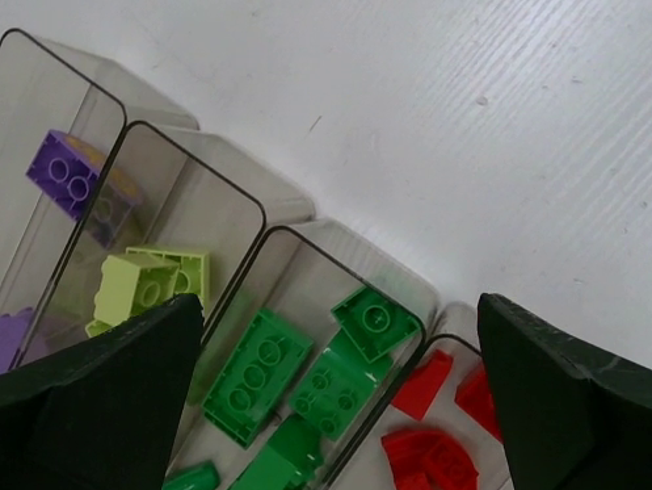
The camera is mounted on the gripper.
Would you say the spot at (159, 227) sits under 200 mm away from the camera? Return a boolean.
false
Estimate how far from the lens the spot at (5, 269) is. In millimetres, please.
around 337 mm
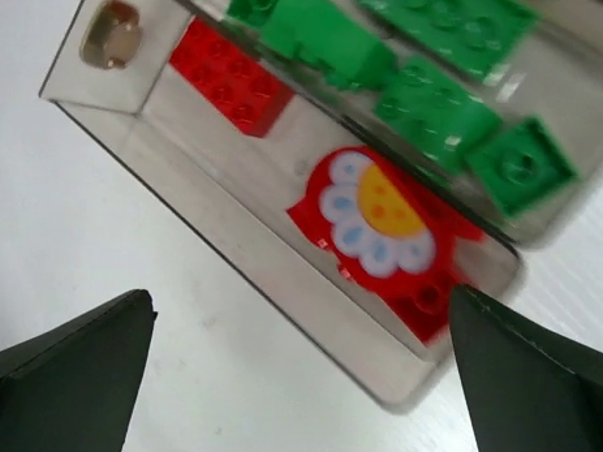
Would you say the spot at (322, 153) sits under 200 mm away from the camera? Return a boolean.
false
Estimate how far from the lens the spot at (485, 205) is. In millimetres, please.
around 227 mm
